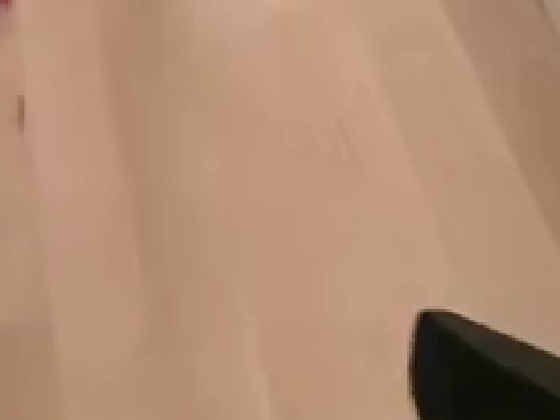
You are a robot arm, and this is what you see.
the spot at x=429, y=281 range from camera = 41.7 centimetres
how much farther the spot at x=352, y=3 is than the spot at x=268, y=373 = 11.4 centimetres
the spot at x=524, y=413 observed depth = 9.3 centimetres
measured depth of the spot at x=149, y=51 = 48.4 centimetres
the spot at x=254, y=307 observed depth = 40.6 centimetres
the spot at x=268, y=373 / the spot at x=149, y=51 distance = 19.9 centimetres
